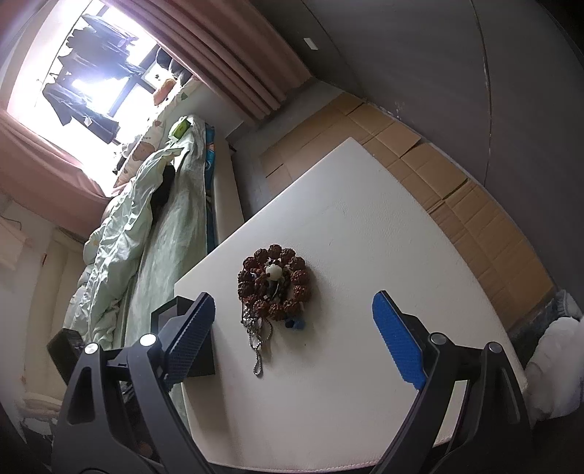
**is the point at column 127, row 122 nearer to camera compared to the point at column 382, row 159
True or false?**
false

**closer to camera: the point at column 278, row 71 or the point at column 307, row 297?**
Between the point at column 278, row 71 and the point at column 307, row 297, the one more in the foreground is the point at column 307, row 297.

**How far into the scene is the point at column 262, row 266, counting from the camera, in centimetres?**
Looking through the camera, the point at column 262, row 266 is about 26.9 centimetres away.

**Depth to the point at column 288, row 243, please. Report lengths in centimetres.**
The point at column 288, row 243 lies at roughly 28.8 centimetres from the camera.

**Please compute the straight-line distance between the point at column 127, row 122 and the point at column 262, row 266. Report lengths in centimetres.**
The segment joining the point at column 127, row 122 and the point at column 262, row 266 has a length of 282.5 centimetres.

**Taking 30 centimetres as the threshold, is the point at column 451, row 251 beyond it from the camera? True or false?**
false

